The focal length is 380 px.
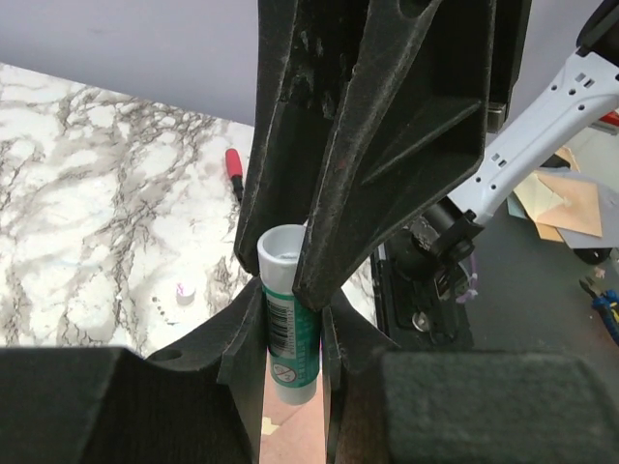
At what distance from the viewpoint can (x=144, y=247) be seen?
464mm

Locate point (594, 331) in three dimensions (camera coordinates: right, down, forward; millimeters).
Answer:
(452, 152, 602)

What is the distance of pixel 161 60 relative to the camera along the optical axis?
620 millimetres

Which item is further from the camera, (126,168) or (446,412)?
(126,168)

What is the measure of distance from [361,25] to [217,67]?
22.45 inches

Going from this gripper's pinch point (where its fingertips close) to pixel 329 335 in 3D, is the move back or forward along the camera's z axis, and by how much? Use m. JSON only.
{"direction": "back", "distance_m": 0.058}

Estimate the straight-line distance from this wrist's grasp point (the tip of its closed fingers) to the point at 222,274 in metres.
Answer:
0.34

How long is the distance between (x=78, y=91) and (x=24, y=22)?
0.394 ft

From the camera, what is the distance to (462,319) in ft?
1.76

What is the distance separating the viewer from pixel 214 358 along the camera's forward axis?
7.2cm

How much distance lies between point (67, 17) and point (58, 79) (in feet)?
0.31

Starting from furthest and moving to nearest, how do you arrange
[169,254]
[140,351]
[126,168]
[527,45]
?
[527,45] > [126,168] > [169,254] > [140,351]

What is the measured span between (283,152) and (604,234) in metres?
0.80

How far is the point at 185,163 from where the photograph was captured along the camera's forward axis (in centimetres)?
57.4

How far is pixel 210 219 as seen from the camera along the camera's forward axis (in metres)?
0.52

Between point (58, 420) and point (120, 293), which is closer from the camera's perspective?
point (58, 420)

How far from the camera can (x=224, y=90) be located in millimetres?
655

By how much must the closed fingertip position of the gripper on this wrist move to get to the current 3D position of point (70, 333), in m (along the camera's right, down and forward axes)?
(-0.237, 0.079, 0.228)

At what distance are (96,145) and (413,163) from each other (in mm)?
556

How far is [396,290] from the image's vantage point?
52.7cm

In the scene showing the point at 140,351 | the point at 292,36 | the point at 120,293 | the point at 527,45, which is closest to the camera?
the point at 292,36

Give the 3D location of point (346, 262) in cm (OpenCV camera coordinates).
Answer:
(1.0, 0.8, 11.2)

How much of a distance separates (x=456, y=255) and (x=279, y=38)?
1.318 feet

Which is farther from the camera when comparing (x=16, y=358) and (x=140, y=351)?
(x=140, y=351)

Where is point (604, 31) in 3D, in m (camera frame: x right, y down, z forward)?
(0.278, -0.196, 0.359)

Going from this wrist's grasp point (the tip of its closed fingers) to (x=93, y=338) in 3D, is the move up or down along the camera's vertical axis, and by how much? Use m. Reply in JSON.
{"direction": "down", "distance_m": 0.085}

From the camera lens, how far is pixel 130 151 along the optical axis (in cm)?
55.8
